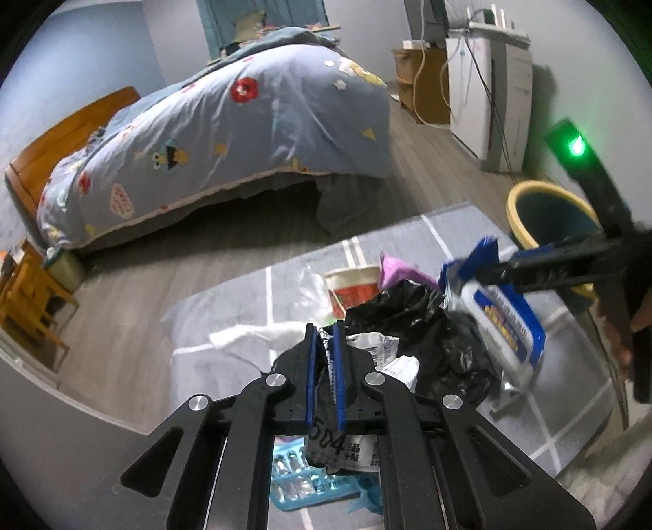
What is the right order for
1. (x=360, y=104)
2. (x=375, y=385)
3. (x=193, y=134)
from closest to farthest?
(x=375, y=385) → (x=360, y=104) → (x=193, y=134)

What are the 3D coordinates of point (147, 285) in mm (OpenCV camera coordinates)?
(-668, 63, 766)

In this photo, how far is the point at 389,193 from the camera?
83.0 cm

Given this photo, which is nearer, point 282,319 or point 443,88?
point 282,319

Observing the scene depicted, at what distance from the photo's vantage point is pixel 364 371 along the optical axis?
0.088 metres

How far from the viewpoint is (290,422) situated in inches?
2.59

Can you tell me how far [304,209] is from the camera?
2.785 ft

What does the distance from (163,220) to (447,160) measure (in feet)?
3.939

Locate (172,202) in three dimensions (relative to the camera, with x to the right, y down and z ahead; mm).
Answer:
(-524, -226, 717)

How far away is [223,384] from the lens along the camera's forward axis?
254mm

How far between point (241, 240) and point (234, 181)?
21.7cm

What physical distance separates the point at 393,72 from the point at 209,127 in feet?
9.242

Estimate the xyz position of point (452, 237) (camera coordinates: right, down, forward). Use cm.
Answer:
(18.3, -4.6, 33.1)

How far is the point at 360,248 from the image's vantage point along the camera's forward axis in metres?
0.352

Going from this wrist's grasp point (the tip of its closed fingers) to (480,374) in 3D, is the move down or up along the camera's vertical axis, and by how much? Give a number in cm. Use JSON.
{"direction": "down", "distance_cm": 3.7}

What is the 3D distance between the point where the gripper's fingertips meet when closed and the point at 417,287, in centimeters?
7.8

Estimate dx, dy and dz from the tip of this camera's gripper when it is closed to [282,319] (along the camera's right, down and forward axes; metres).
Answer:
(-0.054, 0.027, 0.172)

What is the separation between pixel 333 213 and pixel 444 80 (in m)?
1.141

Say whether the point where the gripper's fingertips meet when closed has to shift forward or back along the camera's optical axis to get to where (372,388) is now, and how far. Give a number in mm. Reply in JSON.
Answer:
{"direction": "back", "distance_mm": 56}

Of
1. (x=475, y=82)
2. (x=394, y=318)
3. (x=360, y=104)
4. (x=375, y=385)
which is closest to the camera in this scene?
(x=375, y=385)

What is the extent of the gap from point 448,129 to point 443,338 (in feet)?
4.895

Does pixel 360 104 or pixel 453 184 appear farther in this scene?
pixel 453 184

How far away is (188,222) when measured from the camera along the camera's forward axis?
97.9 cm

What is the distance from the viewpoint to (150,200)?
70.9 centimetres

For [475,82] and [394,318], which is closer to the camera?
[394,318]

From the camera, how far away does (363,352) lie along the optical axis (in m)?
0.101

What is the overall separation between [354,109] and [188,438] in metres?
0.625
